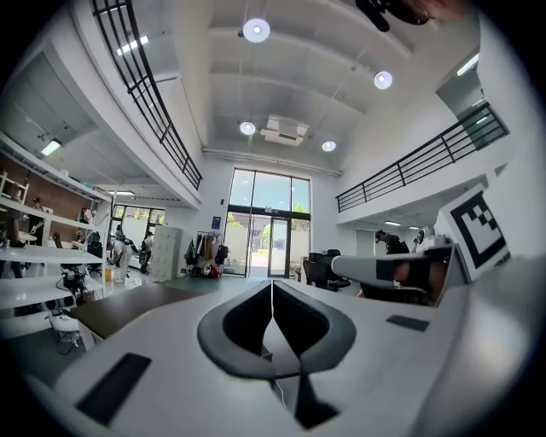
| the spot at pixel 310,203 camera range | 5.53m |
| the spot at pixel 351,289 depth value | 3.34m |
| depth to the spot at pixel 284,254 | 5.03m |
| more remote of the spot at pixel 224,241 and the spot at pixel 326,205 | the spot at pixel 326,205 |
